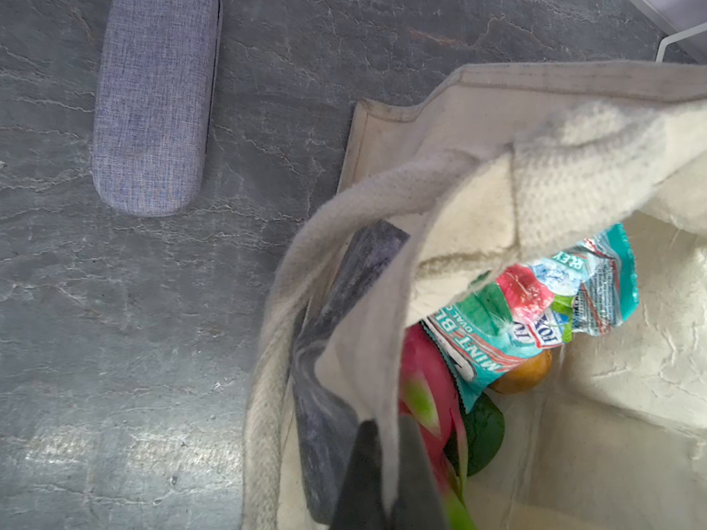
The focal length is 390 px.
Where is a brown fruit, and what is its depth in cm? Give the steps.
Location: (527, 380)
Edges: (499, 392), (551, 359)
Span in the image = sqrt((551 - 499)**2 + (392 - 359)**2) = 62 px
Actual span ~ 4.8 cm
Depth = focal length * actual span / span in the image = 390 * 4.8 / 62 = 30.2 cm
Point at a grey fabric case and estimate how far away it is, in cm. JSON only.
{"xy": [156, 81], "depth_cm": 24.4}
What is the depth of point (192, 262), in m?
0.281
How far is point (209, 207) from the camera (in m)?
0.286
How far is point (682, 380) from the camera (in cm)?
25.6
